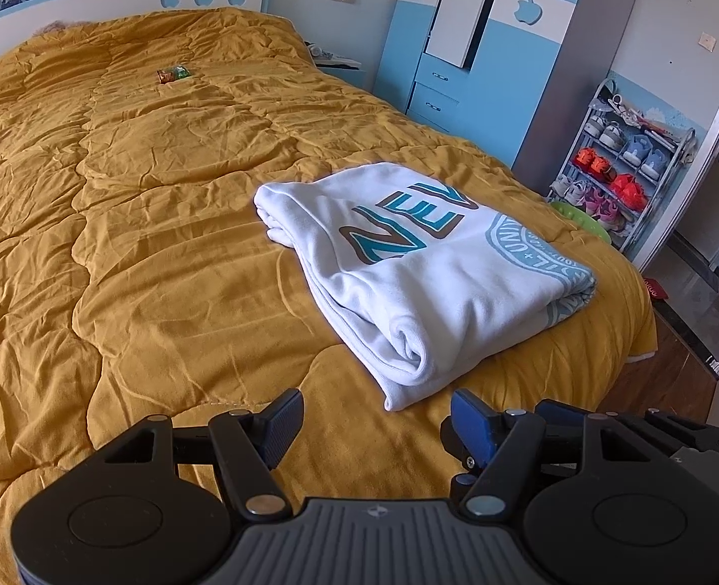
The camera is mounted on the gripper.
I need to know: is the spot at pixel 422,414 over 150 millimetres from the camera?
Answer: yes
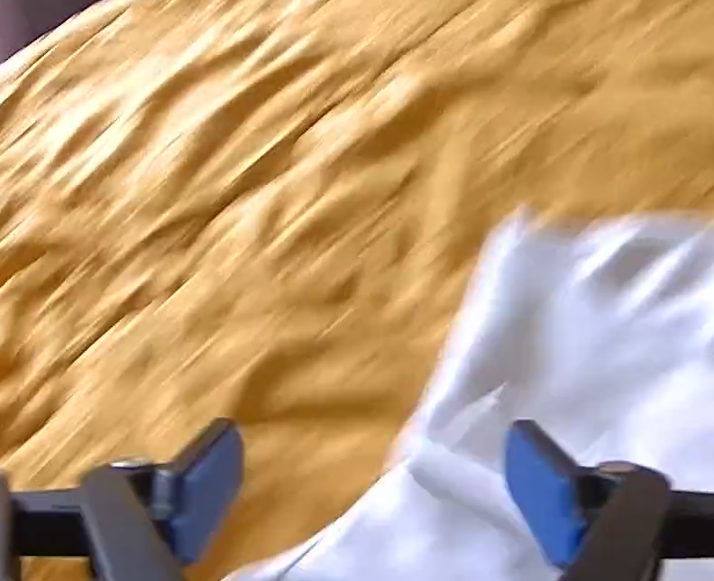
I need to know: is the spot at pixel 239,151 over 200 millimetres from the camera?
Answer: yes
